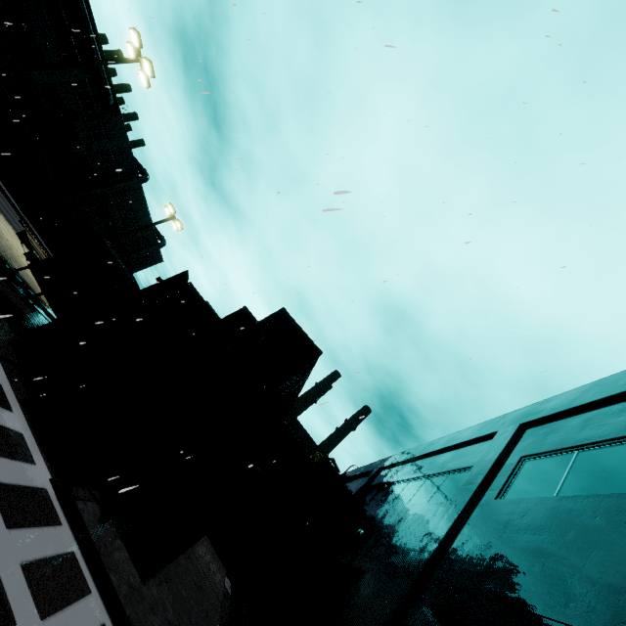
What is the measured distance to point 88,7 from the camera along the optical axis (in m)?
30.9

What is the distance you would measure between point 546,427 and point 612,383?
6.34 ft

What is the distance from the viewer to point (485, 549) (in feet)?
20.4

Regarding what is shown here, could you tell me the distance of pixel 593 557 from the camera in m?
4.44

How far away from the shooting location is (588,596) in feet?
13.3

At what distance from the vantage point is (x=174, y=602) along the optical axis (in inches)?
352

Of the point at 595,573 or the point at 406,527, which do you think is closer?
the point at 595,573

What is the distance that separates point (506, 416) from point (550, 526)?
5558 mm

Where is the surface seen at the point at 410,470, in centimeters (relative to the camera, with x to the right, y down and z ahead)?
(440, 714, 1416)

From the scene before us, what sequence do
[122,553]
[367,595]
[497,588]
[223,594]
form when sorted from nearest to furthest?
[497,588]
[122,553]
[367,595]
[223,594]

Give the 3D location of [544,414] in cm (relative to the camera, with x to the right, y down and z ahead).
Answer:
(635, 278, 859)

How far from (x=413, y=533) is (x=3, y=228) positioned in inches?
1029

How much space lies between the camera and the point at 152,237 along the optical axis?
184 feet

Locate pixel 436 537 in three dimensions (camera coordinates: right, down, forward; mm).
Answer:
(2943, 5340, 7445)

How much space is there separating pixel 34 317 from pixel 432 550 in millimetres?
18092

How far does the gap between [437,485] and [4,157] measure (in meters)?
51.5

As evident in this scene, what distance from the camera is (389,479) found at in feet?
50.7

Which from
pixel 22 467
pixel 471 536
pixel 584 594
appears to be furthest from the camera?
pixel 471 536

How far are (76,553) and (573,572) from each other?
8675 millimetres

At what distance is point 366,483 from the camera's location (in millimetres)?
17672

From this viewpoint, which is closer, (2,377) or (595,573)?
(595,573)

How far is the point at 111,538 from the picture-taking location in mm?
7465

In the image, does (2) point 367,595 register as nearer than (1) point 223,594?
Yes
